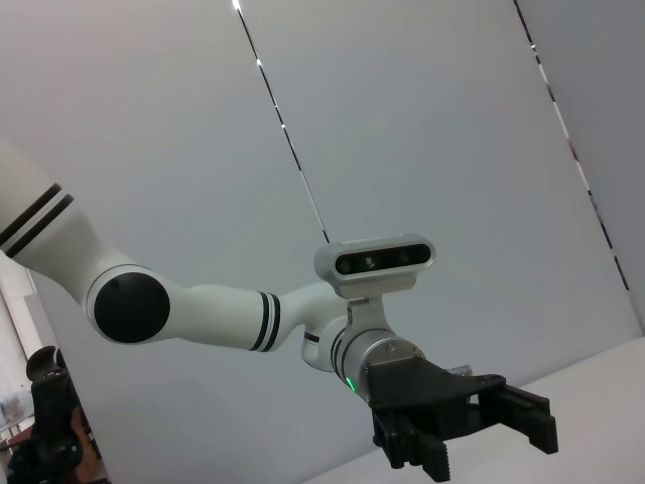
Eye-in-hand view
### Estimate the distance from the camera to the spot at 564,134. (Unit: inches) A rough figure will do. Just the number.
37

### depth of the spot at 571,257
(Unit: inches) A rough figure will do. Just the number.
37

### The spot at 13,70 is how far from the camera (inches)? A rough figure will do. Just the number.
33

### Distance between the spot at 422,31 and the spot at 571,257 please
(Unit: inches) A rough figure will do. Just the number.
16

### For this image, is the spot at 318,35 less than 30 in away from the camera? Write 1 for yes and 0 for no.
0

### Distance of the spot at 89,187 from the lens (inches)? A rough figure will do. Just the number.
33

